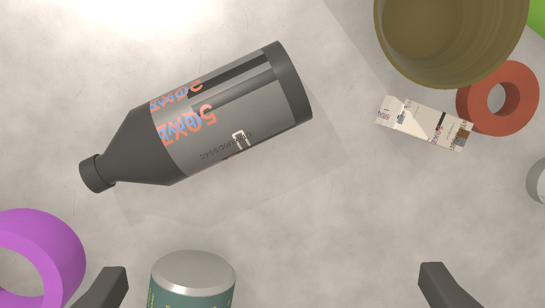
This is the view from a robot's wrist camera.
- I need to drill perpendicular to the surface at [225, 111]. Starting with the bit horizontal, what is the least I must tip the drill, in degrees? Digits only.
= 84
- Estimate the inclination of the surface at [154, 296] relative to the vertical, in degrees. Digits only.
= 39
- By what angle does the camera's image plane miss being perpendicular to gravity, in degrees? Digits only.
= 13
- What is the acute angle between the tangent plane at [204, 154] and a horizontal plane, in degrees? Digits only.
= 35
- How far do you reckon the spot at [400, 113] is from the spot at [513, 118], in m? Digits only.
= 0.125
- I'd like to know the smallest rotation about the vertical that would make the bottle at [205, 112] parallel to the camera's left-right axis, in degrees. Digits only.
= 25
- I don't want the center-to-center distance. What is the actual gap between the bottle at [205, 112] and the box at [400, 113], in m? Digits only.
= 0.069
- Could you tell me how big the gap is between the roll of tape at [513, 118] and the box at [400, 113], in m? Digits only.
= 0.013
